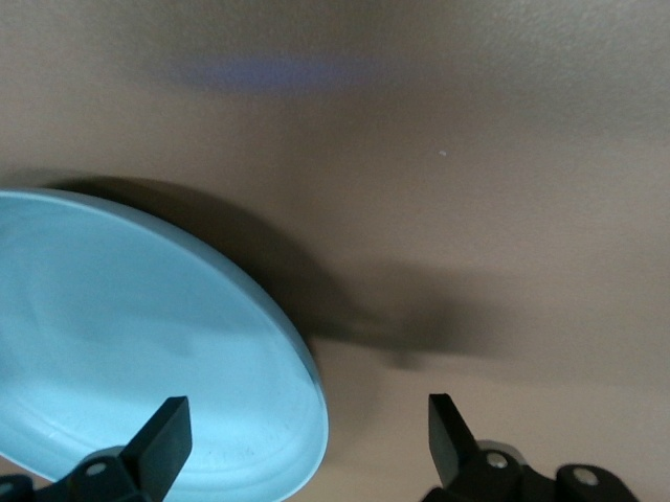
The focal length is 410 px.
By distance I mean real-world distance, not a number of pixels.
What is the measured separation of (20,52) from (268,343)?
13.6 centimetres

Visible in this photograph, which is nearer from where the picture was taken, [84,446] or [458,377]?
[458,377]

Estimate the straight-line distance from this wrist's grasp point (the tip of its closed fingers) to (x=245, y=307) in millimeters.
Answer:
46

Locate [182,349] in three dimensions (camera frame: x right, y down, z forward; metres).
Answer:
(-0.072, 0.045, 0.188)

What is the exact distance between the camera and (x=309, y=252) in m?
0.160

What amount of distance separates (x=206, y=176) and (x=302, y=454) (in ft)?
0.464

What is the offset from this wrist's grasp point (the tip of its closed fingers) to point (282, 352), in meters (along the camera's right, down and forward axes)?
(-0.013, -0.016, 0.013)

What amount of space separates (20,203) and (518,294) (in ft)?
0.638

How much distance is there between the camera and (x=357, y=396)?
0.200 m

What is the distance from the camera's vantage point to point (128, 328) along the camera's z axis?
0.186 m

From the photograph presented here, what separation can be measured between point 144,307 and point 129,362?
4.0 centimetres

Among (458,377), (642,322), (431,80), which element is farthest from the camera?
(458,377)

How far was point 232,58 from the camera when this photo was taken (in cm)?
12.6

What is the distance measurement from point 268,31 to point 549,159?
0.317 ft

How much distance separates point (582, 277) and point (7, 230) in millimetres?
227

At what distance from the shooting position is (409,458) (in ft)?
0.727

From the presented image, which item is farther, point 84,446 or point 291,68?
point 84,446

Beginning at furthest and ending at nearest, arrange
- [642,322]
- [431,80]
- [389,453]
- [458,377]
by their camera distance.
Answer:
[389,453]
[458,377]
[642,322]
[431,80]

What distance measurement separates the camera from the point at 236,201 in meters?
0.152

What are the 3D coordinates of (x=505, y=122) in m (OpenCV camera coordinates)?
(0.052, -0.041, 0.126)

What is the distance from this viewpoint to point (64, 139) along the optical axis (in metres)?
0.147

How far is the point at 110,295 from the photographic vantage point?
0.578 feet

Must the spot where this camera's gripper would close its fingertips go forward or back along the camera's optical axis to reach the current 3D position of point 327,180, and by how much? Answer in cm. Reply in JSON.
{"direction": "back", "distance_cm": 2.0}

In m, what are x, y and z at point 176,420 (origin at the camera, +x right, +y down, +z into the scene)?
(-0.055, 0.057, 0.136)

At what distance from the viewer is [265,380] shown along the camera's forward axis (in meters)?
0.189

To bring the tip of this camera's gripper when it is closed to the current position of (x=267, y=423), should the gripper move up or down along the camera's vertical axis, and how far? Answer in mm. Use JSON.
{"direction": "down", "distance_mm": 27}

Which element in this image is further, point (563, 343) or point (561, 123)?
point (563, 343)
